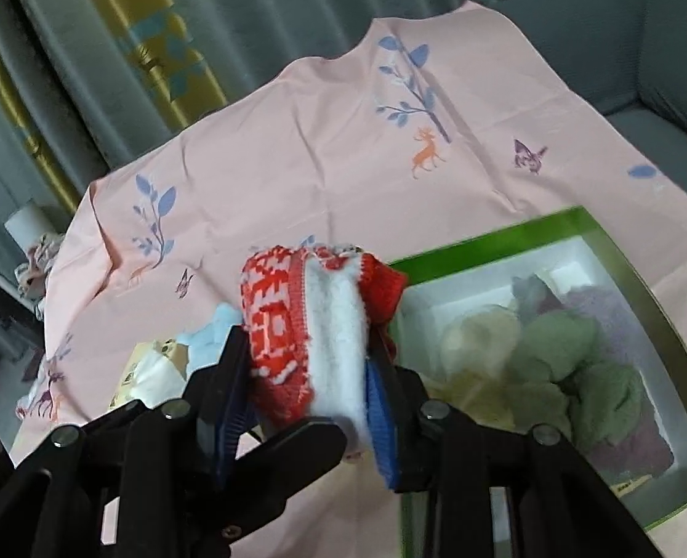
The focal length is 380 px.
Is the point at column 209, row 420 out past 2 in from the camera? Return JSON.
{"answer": true}
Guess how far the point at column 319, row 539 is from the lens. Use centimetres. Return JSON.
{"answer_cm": 24.4}
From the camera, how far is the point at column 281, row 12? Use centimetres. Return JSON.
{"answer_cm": 85.6}
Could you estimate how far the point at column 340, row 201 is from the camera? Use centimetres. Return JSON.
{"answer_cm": 60.4}
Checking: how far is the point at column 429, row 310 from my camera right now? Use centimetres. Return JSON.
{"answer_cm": 37.5}
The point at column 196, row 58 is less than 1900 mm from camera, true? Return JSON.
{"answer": true}
